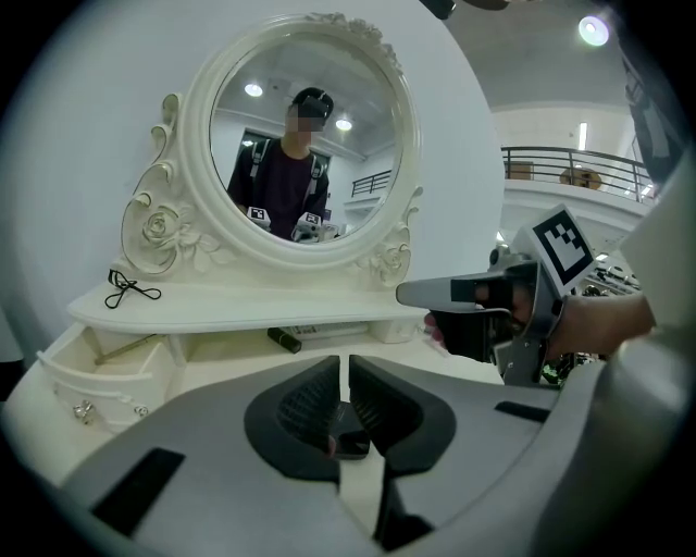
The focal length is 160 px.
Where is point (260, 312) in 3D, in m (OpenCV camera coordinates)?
(-0.124, 0.053, 0.220)

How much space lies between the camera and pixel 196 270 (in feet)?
0.75

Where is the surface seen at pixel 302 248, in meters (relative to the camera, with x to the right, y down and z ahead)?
(-0.085, -0.054, 0.313)

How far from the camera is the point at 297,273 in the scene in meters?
0.33

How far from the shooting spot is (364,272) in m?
0.42

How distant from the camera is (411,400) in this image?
5.3cm

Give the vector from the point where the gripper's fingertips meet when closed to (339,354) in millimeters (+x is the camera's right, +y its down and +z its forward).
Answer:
(-20, 100, 196)

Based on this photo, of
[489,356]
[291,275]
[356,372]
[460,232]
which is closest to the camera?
[356,372]

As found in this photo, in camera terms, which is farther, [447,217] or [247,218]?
[447,217]

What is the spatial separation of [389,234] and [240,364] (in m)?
0.43

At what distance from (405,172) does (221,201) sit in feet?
1.47

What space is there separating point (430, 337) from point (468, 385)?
43.9 centimetres

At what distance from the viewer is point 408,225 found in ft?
1.47

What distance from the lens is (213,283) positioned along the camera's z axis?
251mm

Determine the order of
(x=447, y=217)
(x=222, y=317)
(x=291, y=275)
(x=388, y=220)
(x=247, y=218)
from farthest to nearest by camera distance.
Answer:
(x=447, y=217)
(x=388, y=220)
(x=291, y=275)
(x=247, y=218)
(x=222, y=317)

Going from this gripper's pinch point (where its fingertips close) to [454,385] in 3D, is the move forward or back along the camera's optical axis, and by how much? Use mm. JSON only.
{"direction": "back", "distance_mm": 54}

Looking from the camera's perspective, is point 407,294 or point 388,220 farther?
point 388,220

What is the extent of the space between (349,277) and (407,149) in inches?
15.88

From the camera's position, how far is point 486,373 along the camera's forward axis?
287 mm

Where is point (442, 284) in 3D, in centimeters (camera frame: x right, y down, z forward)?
(8.5, 0.7, 13.4)

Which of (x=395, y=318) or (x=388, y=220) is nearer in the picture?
(x=395, y=318)

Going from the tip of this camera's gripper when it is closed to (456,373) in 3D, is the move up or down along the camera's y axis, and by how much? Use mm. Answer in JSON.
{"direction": "down", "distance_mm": 157}

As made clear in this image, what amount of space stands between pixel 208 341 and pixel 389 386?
32.3cm

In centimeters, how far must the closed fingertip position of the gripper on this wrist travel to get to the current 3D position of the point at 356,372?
1.7

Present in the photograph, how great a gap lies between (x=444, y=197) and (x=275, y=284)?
2.027 feet

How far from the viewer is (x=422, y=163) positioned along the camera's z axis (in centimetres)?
41.4

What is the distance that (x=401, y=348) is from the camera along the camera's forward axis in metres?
0.36
